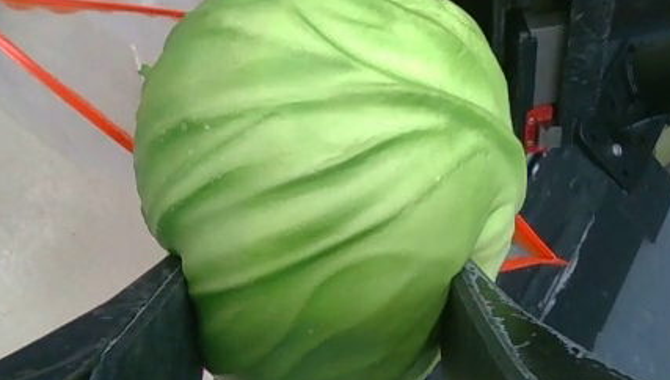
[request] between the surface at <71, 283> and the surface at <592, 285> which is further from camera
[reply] The surface at <592, 285>.
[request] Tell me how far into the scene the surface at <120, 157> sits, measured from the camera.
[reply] 361 mm.
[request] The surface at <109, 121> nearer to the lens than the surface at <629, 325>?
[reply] Yes.
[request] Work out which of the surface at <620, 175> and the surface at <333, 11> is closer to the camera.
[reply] The surface at <333, 11>.
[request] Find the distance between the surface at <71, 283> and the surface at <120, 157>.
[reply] 68 mm.
